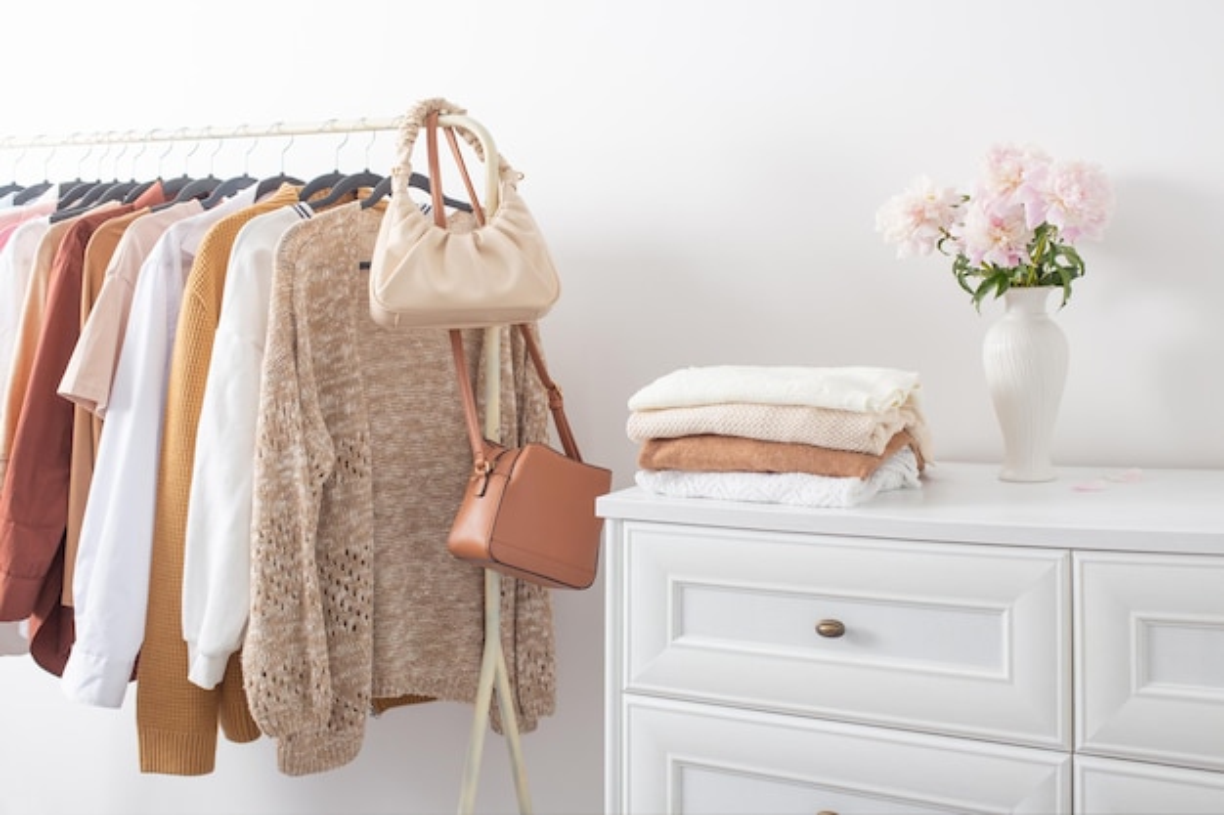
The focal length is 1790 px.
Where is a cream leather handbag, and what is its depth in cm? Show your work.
Location: (458, 245)
Opposite edges: (431, 100), (476, 327)
Apparent span = √((476 − 431)² + (327 − 100)²) = 231 px
Physical span ≈ 26.4 cm
Depth = focal length × physical span ÷ apparent span = 1790 × 26.4 ÷ 231 = 204.6 cm
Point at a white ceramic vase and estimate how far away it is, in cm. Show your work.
Location: (1027, 380)
Opposite edges: (1027, 288), (1027, 479)
Apparent span = 479 − 288 = 191 px
Physical span ≈ 22.4 cm
Depth = focal length × physical span ÷ apparent span = 1790 × 22.4 ÷ 191 = 209.9 cm
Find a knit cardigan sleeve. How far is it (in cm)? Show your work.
Location: (286, 532)
Opposite edges: (286, 735), (290, 231)
Apparent span = √((290 − 286)² + (735 − 231)²) = 504 px
Physical span ≈ 58.8 cm
Depth = focal length × physical span ÷ apparent span = 1790 × 58.8 ÷ 504 = 208.8 cm
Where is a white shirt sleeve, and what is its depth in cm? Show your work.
Location: (229, 458)
Opposite edges: (202, 685), (261, 215)
Apparent span = √((261 − 202)² + (685 − 215)²) = 474 px
Physical span ≈ 56.0 cm
Depth = focal length × physical span ÷ apparent span = 1790 × 56.0 ÷ 474 = 211.5 cm
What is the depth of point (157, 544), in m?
2.175
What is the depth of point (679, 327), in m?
2.455
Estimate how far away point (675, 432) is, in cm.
199.7
